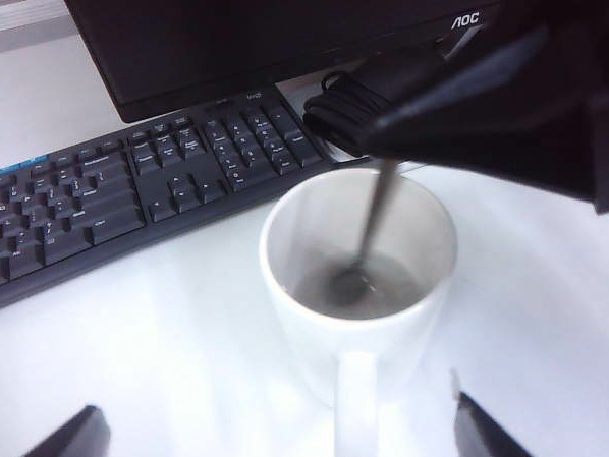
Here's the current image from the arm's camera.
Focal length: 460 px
camera to the spot at (353, 338) distance pls
174 mm.

Tell me by how much the spot at (188, 229) is farther from the camera than the spot at (604, 348).
85 mm.

The spot at (606, 222) from the spot at (283, 243), distance?
266 mm.

